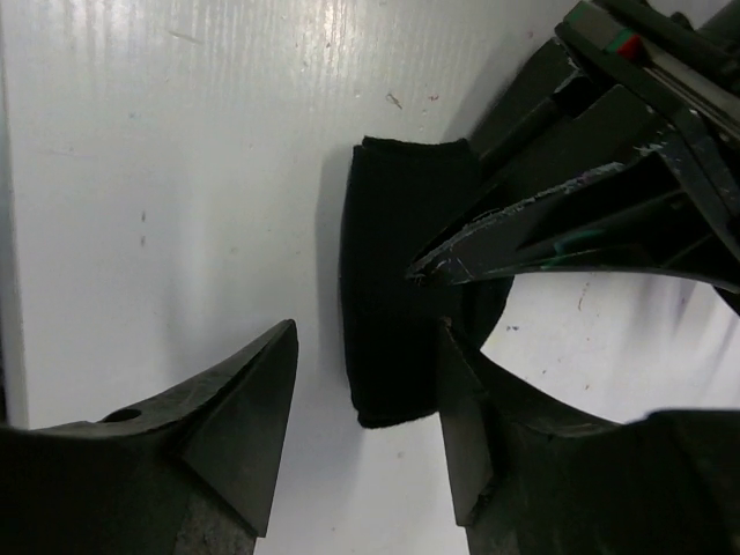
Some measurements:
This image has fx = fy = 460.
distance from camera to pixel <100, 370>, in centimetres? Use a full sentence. Along the camera's viewing axis, pixel <100, 370> is 15.0 cm out.
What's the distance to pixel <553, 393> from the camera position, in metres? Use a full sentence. Relative to the camera, pixel <553, 393> sits at a depth of 0.222 m.
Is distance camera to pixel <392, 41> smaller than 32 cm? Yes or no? Yes
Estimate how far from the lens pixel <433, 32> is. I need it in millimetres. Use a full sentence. In this image, the depth of pixel <433, 32> is roughly 151 mm.
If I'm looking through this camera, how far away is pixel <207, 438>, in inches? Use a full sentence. Along the camera's viewing axis, pixel <207, 438> is 2.9 in out.
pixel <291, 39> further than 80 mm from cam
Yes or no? Yes
